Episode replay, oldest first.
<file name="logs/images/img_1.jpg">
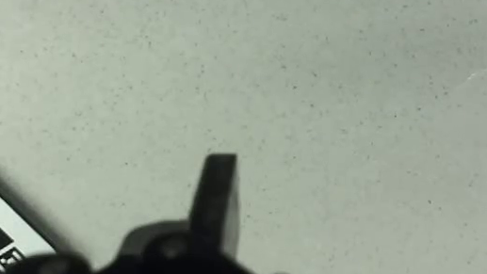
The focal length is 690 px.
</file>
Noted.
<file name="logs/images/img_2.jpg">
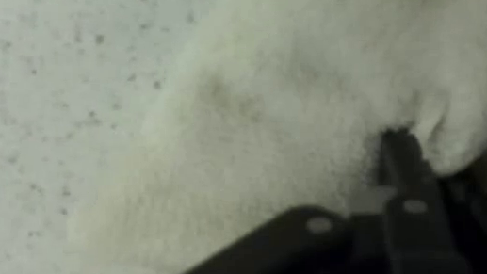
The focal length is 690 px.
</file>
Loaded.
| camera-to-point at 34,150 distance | 0.20 meters |
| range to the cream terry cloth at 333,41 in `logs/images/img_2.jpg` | 0.15 meters |
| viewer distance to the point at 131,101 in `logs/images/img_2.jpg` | 0.19 meters |
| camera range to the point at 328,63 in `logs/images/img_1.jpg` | 0.47 meters |
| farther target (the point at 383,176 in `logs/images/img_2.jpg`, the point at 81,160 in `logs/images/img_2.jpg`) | The point at 81,160 in `logs/images/img_2.jpg` |
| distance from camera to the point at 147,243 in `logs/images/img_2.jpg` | 0.18 meters |
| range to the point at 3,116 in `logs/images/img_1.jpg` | 0.52 meters |
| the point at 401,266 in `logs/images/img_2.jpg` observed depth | 0.10 meters |
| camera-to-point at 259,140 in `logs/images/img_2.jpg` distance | 0.17 meters |
